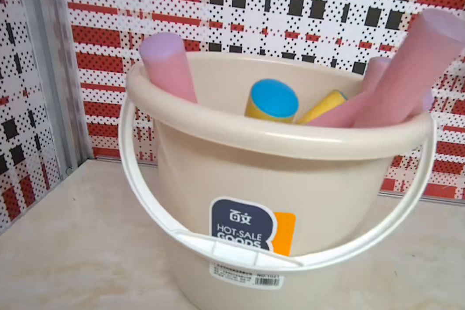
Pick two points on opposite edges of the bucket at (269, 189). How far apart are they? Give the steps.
Physical span ≈ 18.6 cm
Edge pixels: (124, 171), (407, 215)
Span in the image = sqrt((407 - 124)^2 + (215 - 171)^2) = 286 px
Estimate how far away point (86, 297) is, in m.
0.266
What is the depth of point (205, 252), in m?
0.173
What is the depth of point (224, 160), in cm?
15.6
